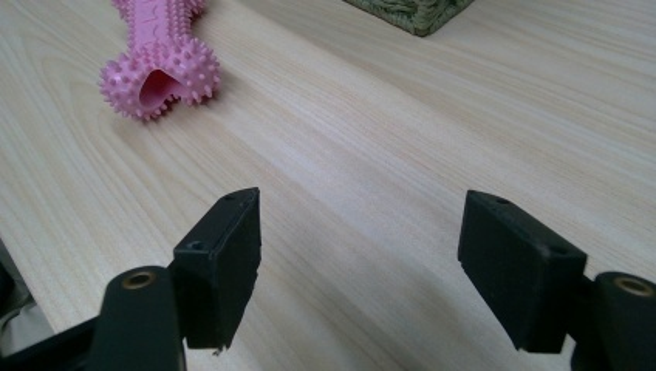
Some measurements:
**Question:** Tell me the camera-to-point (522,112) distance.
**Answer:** 158 mm

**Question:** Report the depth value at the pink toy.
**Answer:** 162 mm

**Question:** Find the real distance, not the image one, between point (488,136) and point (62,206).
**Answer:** 201 mm

